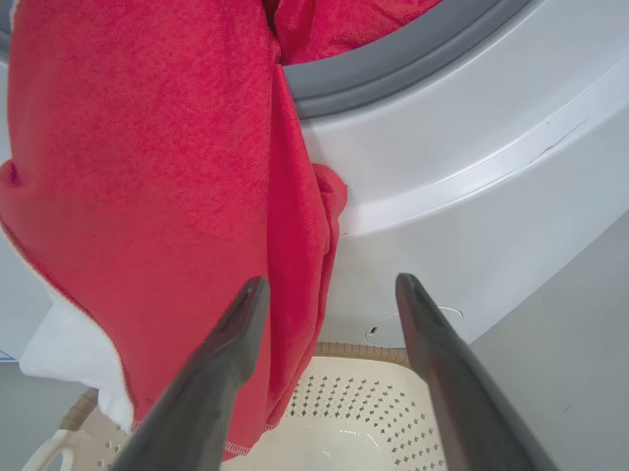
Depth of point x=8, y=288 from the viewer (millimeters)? About 232 mm
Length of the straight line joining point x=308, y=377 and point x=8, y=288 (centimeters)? About 23.6 cm
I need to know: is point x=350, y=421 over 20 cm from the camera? Yes
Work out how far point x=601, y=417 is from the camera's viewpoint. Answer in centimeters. About 37.4 cm
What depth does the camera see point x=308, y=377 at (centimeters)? About 28.4 cm
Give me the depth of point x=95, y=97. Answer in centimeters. About 12.7 cm
